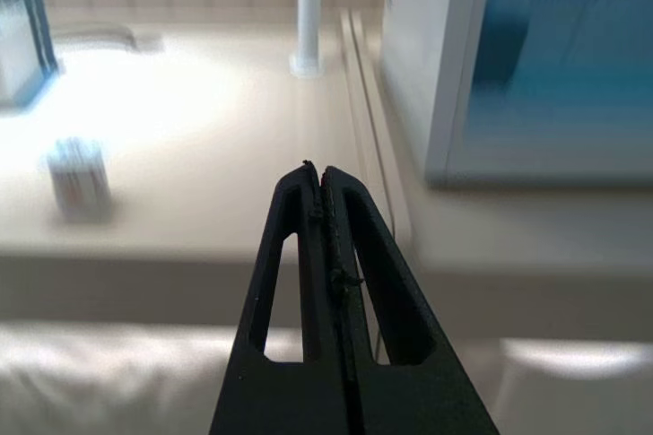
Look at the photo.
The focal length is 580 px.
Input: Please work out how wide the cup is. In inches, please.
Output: 2.0 inches
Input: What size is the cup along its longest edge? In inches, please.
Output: 3.1 inches
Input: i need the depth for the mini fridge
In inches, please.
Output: 24.4 inches
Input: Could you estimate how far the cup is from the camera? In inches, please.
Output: 21.1 inches
